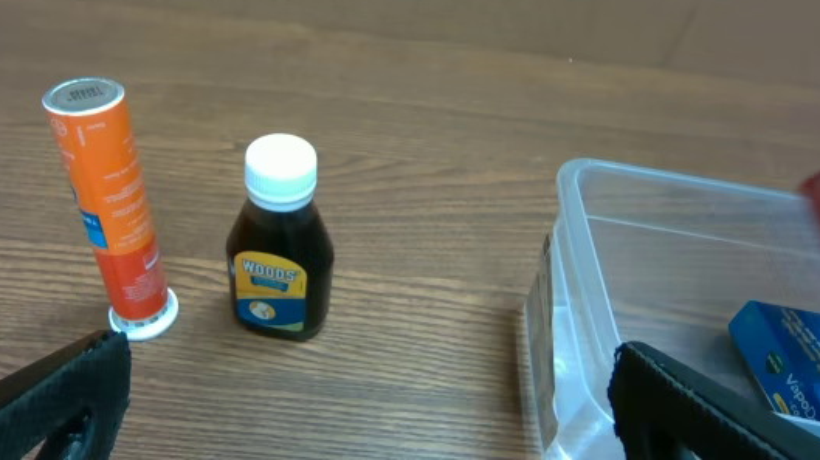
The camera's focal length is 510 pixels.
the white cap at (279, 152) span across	3 centimetres
